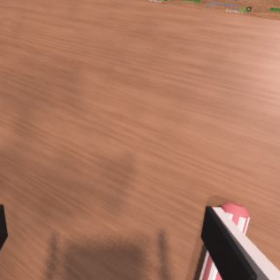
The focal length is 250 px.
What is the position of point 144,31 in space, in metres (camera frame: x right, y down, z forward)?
(0.003, -0.083, 0.190)

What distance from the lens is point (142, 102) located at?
186 millimetres

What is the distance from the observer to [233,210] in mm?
148

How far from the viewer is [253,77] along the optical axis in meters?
0.165

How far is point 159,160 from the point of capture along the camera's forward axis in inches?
7.03

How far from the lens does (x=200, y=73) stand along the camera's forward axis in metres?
0.175

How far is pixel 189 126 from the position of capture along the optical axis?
17.4cm

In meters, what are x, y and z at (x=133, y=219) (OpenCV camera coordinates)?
(-0.006, 0.058, 0.181)

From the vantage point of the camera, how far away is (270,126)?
0.160 meters

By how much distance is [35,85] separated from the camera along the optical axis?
8.59 inches

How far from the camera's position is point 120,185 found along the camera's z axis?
18.6 cm
